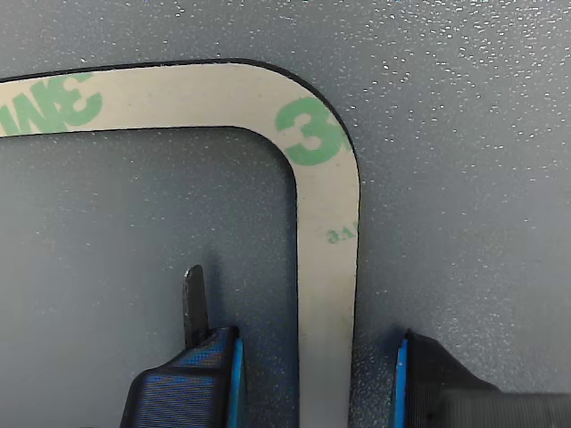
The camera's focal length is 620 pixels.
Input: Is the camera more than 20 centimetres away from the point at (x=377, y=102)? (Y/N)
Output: N
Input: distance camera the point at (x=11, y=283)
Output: 12.8 centimetres
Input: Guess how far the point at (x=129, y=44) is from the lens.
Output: 10.4 centimetres
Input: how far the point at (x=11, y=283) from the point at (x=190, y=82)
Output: 6.7 centimetres
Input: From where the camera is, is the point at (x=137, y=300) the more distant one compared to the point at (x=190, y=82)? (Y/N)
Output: Y
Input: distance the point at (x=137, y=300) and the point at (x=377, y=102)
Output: 6.5 centimetres
